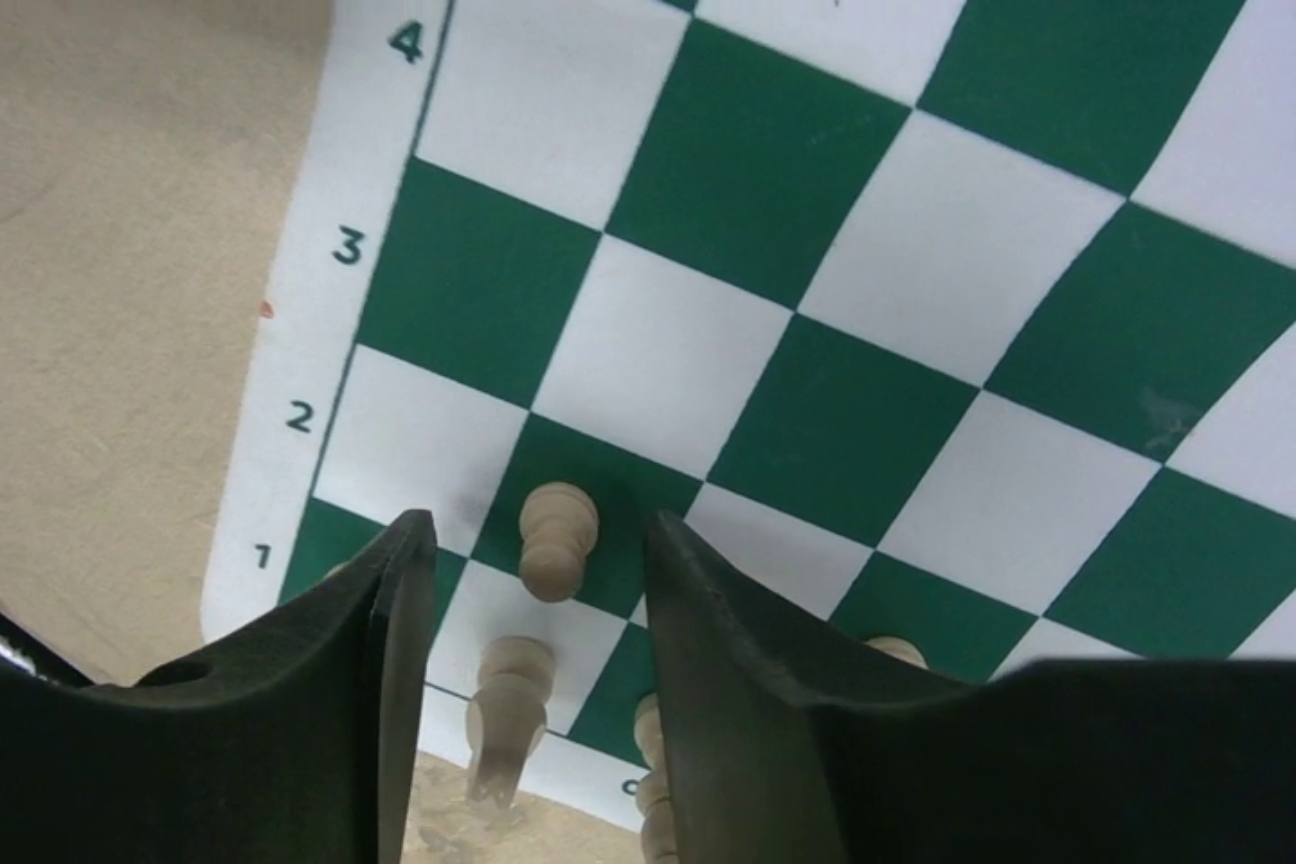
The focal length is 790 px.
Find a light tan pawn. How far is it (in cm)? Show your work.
Pixel: (557, 522)
Opposite edges: (558, 483), (558, 600)
Size in the image = 600 - 483 = 117 px
Physical size ≈ 2.3 cm
Depth = focal length * physical size / size in the image = 790 * 2.3 / 117 = 15.5 cm
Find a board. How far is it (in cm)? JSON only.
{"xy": [816, 270], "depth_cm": 13.6}
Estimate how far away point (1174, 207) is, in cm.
12.4
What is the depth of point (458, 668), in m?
0.18
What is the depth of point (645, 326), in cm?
14.3
